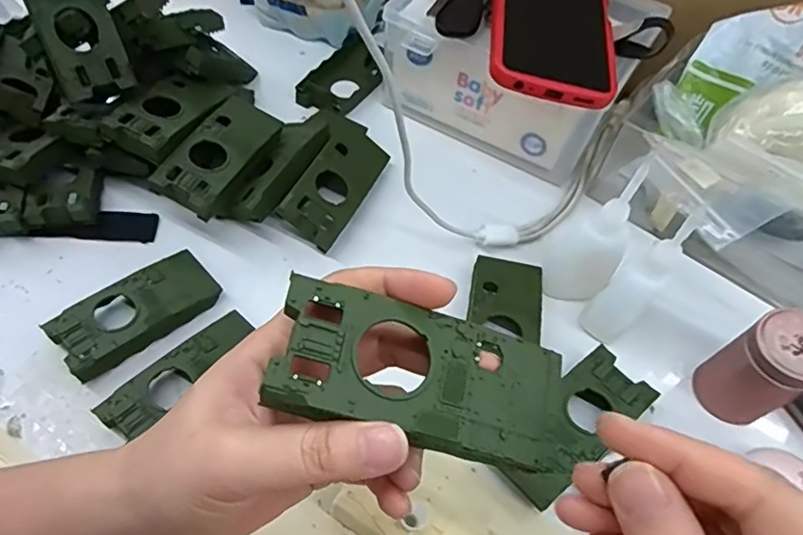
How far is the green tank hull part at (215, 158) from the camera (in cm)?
39.7
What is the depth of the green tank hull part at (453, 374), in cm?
19.3
